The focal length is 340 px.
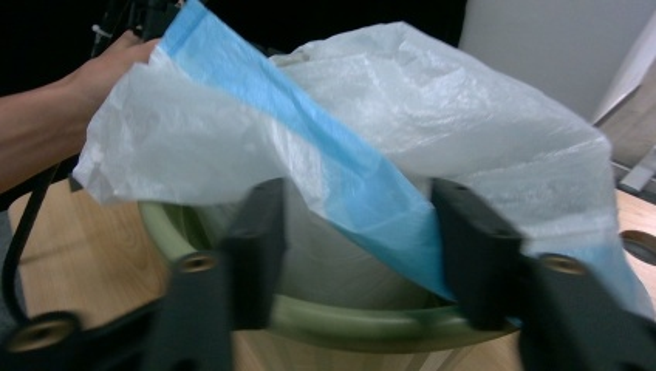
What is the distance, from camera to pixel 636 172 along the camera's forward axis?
1.356 meters

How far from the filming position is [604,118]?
164.4 centimetres

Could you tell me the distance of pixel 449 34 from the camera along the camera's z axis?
161.4cm

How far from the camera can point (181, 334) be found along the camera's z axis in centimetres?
5.1

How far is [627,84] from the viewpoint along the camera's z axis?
1631mm

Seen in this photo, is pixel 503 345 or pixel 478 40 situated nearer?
pixel 503 345

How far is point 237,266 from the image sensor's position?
0.072m

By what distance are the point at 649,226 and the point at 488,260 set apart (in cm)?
45.1

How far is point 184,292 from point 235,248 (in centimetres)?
1.4

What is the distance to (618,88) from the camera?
5.039 feet

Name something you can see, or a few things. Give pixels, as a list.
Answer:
- blue band [364, 192]

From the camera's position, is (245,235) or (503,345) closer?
(245,235)

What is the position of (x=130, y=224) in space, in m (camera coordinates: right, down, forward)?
(-0.229, 0.047, 0.391)

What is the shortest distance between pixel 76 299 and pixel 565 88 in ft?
6.179

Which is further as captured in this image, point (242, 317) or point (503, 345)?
point (503, 345)

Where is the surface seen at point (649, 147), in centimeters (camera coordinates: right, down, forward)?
(146.4, -17.0, 152.2)

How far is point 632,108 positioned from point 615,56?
630 mm

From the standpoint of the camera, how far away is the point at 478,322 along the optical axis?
0.249ft
